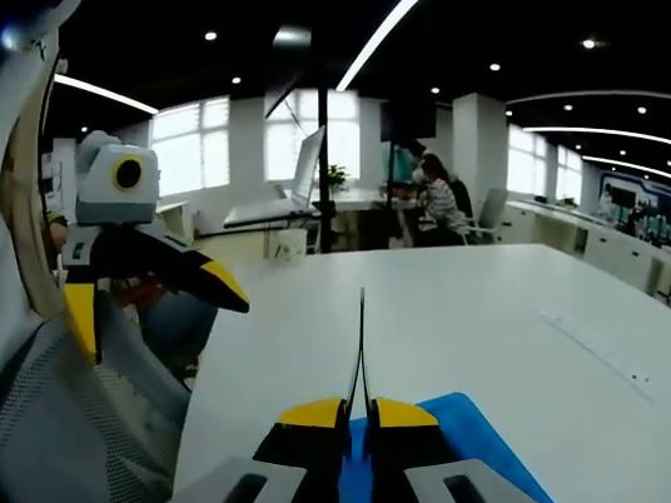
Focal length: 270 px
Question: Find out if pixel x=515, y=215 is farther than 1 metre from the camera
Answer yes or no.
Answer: Yes

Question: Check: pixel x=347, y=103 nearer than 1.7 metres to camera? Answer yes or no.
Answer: No

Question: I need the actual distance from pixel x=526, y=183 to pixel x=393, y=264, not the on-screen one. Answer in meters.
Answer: 5.54

